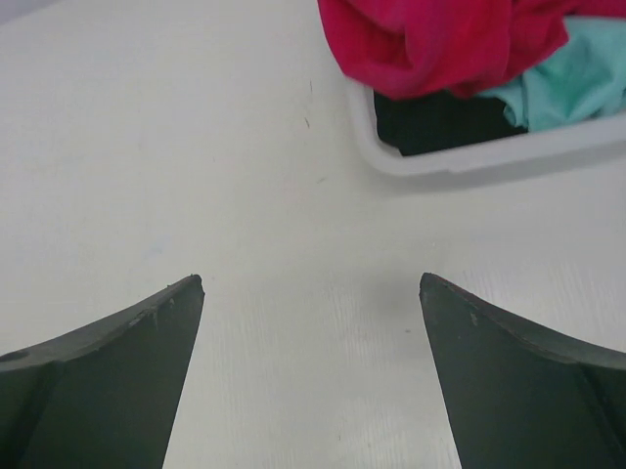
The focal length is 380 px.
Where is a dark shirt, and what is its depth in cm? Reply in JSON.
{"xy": [440, 121], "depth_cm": 28.2}
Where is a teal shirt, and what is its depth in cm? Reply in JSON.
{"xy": [572, 82], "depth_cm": 26.4}
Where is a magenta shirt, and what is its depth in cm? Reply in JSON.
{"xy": [440, 40], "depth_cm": 23.2}
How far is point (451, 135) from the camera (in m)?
0.281
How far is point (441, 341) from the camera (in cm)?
12.7
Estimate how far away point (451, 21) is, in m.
0.228
